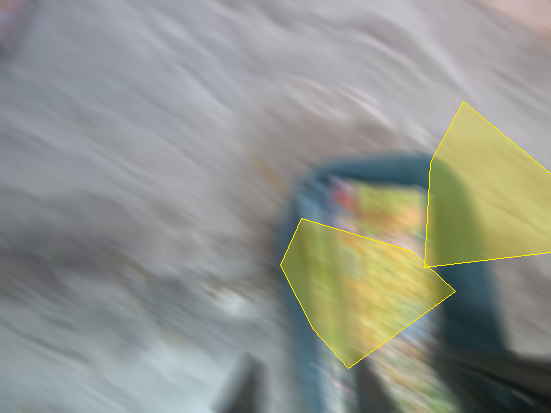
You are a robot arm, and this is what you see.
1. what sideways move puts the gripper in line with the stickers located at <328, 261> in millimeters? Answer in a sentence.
My estimate is 14 millimetres to the right.
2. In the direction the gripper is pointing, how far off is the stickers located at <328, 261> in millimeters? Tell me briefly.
83 millimetres ahead.
